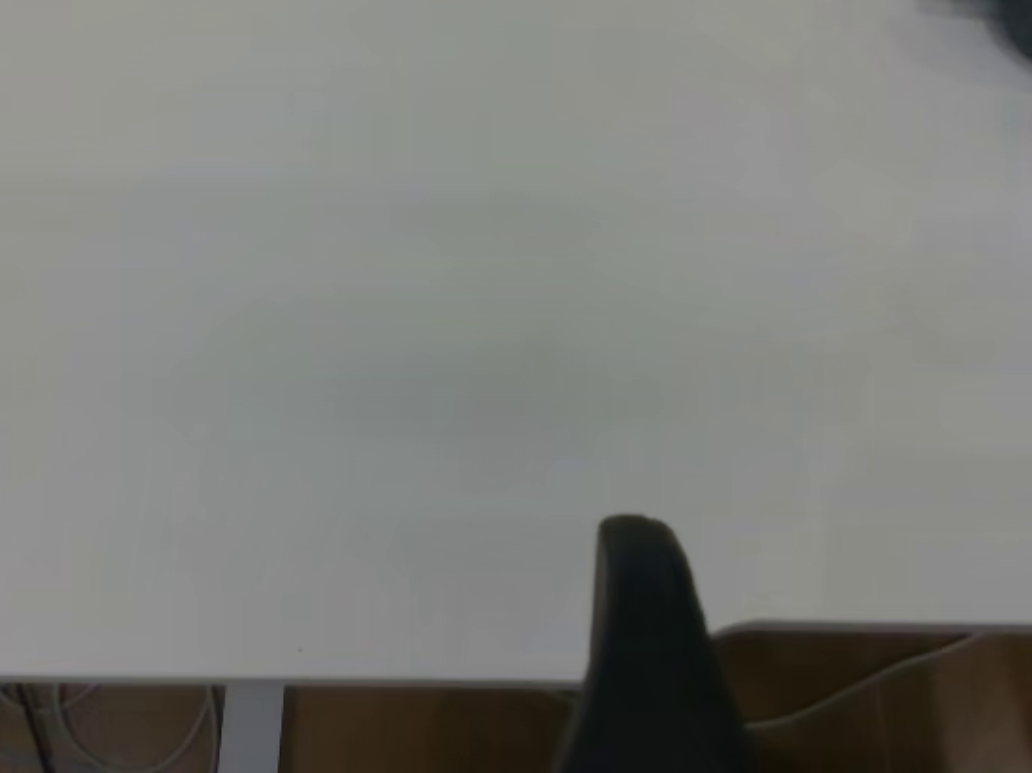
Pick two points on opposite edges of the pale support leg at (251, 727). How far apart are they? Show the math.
Real span ≈ 6.0 cm
Opposite edges: (223, 725), (279, 730)
Span in pixels = √((279 - 223)² + (730 - 725)²) = 56 px
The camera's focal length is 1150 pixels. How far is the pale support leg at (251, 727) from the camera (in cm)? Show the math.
Depth = focal length · real span / span in pixels = 1150 · 6.0 / 56 = 123.2 cm
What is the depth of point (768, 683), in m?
1.267
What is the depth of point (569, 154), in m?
0.552
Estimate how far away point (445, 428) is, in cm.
49.1
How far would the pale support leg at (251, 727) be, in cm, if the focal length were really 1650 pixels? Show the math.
Depth = focal length · real span / span in pixels = 1650 · 6.0 / 56 = 176.8 cm
